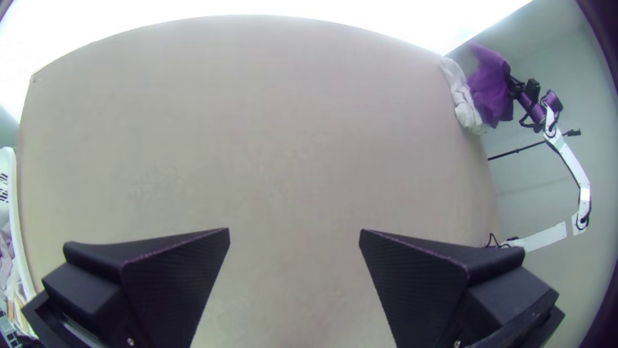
### between pixel (255, 192) and pixel (389, 165) which is further from camera
Answer in JSON.
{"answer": "pixel (389, 165)"}

### How far does pixel (362, 55) lie from the point of view of this shot, in inches? Answer in JSON.
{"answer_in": 15.7}

### What's the depth to pixel (296, 71), in inches? Answer in JSON.
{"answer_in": 12.9}

### What distance separates pixel (457, 104) from the camera, in inches? Answer in JSON.
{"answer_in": 20.2}

